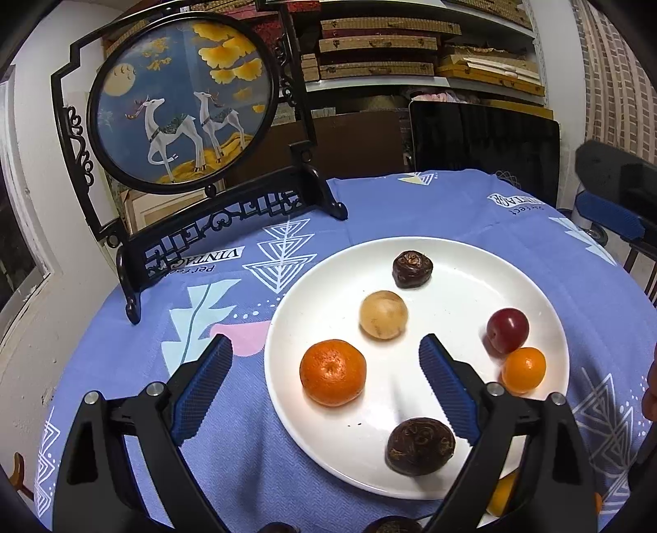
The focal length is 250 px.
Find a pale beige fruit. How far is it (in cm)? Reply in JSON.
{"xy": [383, 315], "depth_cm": 19.5}
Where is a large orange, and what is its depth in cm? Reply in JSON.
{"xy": [333, 372], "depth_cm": 14.9}
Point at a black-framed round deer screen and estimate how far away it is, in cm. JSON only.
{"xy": [181, 107], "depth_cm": 26.6}
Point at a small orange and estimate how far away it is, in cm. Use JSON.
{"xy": [524, 370], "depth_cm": 12.5}
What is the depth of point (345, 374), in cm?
15.0
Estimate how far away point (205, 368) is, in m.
0.084
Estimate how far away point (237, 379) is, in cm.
20.1
